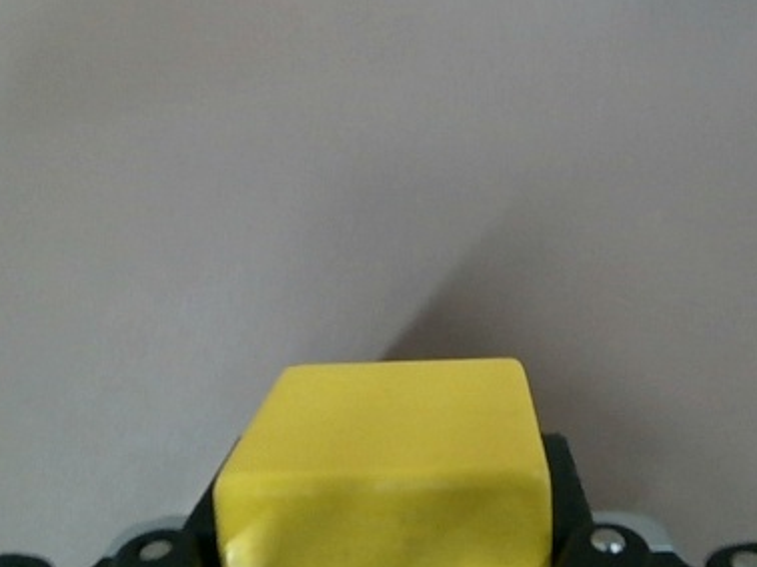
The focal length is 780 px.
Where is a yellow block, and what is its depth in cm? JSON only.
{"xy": [383, 489], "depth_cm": 11.7}
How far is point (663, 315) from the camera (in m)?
0.430
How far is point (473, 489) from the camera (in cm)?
11.8
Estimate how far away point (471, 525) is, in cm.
11.8
